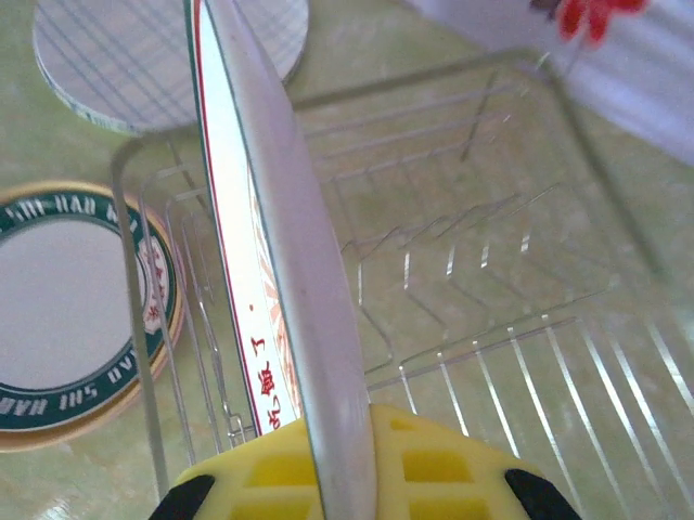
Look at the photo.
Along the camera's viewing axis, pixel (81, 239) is 33.5 centimetres out.
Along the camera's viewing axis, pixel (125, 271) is 33.0 centimetres out.
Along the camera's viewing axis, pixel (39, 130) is 38.3 centimetres out.
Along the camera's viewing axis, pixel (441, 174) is 38.9 centimetres out.
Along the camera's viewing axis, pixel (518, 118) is 41.0 centimetres out.
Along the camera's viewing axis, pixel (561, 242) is 37.5 centimetres out.
